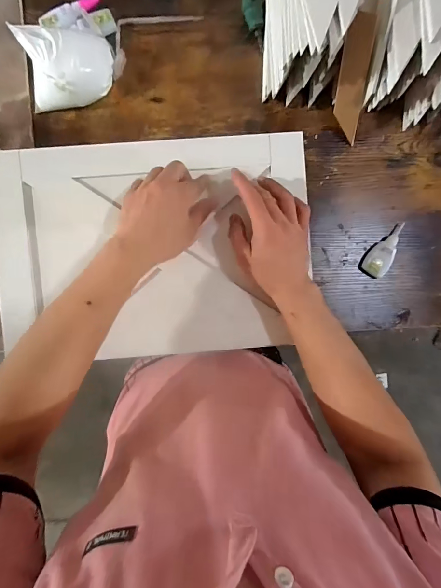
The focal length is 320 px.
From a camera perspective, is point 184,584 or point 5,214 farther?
point 5,214

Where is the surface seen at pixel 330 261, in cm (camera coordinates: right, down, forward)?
(19.3, -5.7, 56.6)

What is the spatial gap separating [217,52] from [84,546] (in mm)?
661

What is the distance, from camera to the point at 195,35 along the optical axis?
0.538m

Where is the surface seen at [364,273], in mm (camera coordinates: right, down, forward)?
(245, -36, 552)

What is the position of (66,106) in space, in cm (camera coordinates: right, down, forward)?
(-24.6, -30.0, 51.8)

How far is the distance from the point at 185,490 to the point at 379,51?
59.1 centimetres

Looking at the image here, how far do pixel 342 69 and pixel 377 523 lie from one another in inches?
22.58

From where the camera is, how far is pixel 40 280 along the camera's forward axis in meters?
0.433

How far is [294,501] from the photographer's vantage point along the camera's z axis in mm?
248

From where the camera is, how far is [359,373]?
37.7 cm

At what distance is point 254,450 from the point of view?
0.950 ft

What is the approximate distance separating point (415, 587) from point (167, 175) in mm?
424

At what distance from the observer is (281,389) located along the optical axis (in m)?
0.414

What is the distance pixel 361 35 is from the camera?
457mm

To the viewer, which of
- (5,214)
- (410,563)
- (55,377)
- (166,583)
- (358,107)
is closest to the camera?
(166,583)

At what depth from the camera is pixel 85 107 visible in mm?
535

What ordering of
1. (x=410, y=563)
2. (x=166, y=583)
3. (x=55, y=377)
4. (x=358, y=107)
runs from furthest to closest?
1. (x=358, y=107)
2. (x=55, y=377)
3. (x=410, y=563)
4. (x=166, y=583)

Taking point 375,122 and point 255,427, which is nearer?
point 255,427

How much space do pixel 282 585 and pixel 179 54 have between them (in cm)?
66.8

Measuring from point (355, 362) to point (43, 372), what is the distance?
1.093 ft

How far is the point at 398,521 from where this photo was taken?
0.284m

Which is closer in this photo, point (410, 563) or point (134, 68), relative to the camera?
point (410, 563)
